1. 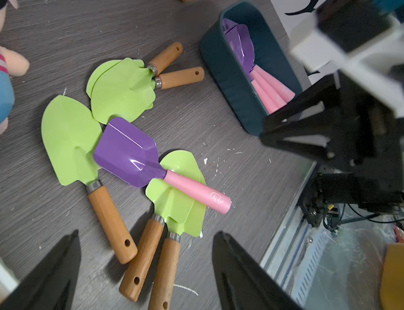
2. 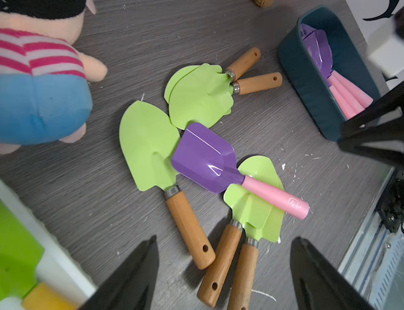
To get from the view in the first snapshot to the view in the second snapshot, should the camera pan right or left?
left
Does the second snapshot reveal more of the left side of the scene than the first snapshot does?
yes
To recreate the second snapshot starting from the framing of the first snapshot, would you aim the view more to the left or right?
left
